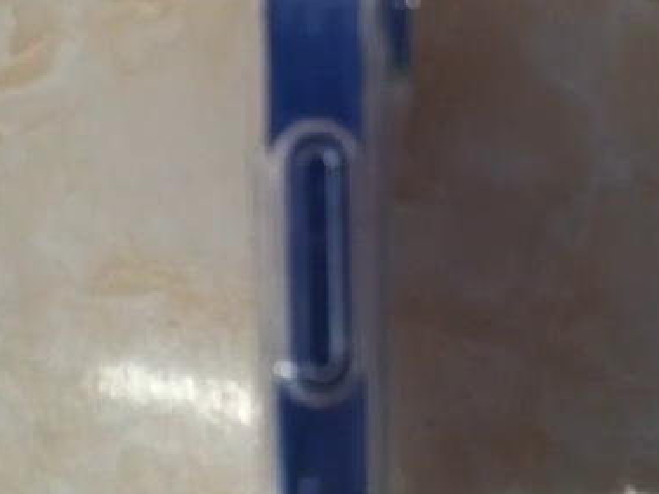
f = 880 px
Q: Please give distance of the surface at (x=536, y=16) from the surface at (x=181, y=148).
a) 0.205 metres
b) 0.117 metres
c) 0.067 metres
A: c)
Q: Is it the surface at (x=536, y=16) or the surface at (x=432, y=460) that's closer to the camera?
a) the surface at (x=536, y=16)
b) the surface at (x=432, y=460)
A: a)
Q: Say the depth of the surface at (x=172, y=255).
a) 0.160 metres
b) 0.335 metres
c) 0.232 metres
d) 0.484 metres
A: a)
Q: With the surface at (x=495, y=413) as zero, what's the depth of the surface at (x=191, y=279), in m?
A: 0.022 metres
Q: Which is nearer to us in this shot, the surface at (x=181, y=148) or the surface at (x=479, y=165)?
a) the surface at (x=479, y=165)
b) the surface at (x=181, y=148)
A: a)
